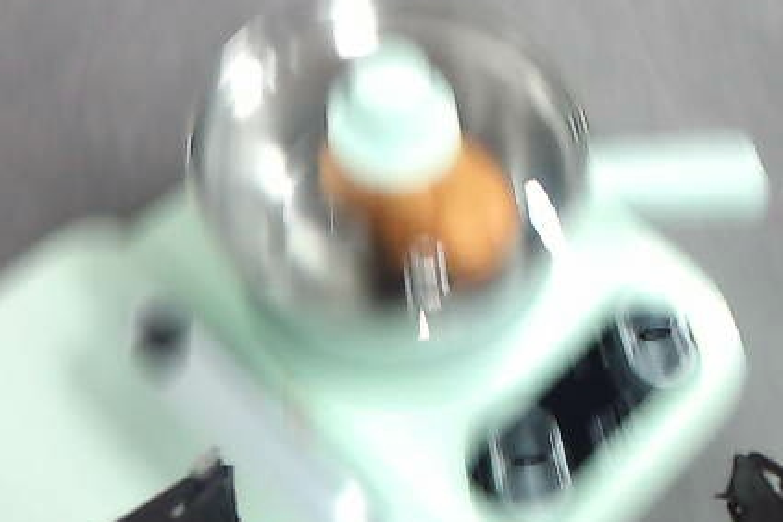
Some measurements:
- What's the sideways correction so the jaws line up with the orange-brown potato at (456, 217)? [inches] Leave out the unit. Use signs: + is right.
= -0.5
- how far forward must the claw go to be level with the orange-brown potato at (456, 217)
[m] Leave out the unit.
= 0.205
